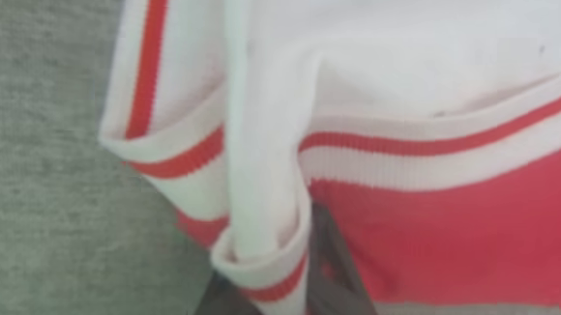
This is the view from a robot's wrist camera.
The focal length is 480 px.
pixel (457,56) further than 3 inches from cam
Answer: yes
pixel (136,31) further than 5.9 inches from cam
Answer: no
pixel (54,52) further than 2 inches from cam
Answer: yes
pixel (486,71) further than 1.9 inches from cam
Answer: yes
pixel (305,295) further than 6 inches from cam
Answer: no
pixel (190,172) further than 1.4 inches from cam
Answer: yes
From the viewpoint of this shot, is pixel (413,300) under 8.5 inches away?
Answer: yes
Tell me how far it is between pixel (413,300) and pixel (190,172). Answer in inches. Tell me briefly.
Answer: The estimated distance from pixel (190,172) to pixel (413,300) is 2.4 inches.
